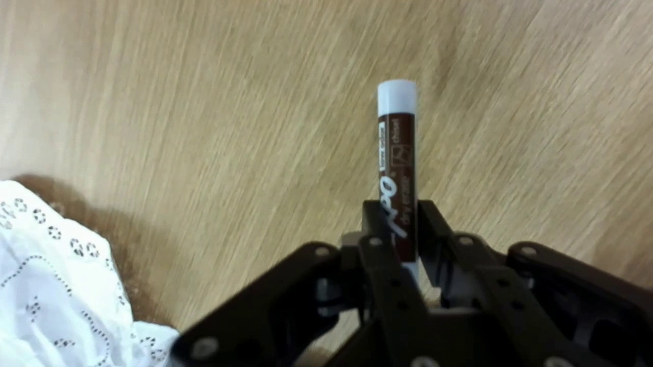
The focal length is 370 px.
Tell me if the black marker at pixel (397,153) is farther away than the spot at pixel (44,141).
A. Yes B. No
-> B
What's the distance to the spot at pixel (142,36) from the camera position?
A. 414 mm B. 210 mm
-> B
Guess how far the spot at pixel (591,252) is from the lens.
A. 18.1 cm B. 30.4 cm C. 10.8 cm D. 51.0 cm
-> A
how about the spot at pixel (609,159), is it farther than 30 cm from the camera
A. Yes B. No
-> B
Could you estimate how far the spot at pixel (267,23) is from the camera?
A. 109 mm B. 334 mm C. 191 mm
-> C
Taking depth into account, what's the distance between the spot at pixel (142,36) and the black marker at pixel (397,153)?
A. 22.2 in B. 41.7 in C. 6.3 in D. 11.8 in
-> C
